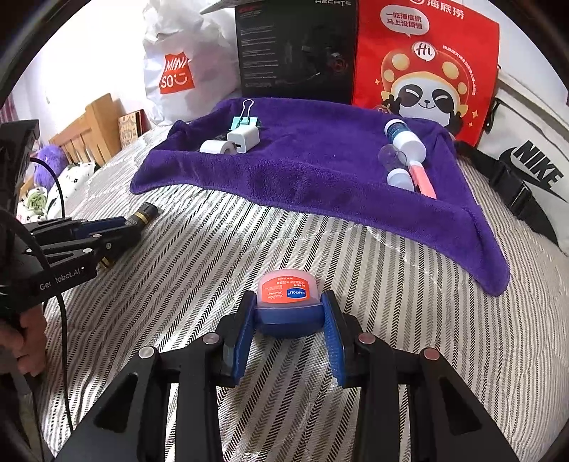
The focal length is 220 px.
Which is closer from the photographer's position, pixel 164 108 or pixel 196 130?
pixel 196 130

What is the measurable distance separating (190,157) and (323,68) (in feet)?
0.879

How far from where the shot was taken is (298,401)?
0.089m

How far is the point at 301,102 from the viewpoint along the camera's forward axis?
0.956 ft

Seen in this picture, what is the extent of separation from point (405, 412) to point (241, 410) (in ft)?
0.286

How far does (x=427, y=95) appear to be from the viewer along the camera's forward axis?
0.731 ft

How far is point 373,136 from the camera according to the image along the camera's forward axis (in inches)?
10.44

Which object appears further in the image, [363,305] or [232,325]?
[363,305]

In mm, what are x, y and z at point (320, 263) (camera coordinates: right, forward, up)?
(21, 145, -14)

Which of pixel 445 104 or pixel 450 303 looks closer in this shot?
pixel 450 303

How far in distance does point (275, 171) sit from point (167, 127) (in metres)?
0.381

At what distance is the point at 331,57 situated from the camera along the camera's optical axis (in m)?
0.252

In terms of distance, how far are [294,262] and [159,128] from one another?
46.8 cm

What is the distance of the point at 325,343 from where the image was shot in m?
0.110

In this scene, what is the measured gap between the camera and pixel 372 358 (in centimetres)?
6.5

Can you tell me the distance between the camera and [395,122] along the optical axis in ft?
0.756

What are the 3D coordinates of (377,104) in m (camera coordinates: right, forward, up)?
(0.138, 0.272, 0.214)

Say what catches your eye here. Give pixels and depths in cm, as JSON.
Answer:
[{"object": "orange-pink lid", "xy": [286, 300], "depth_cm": 10.9}]
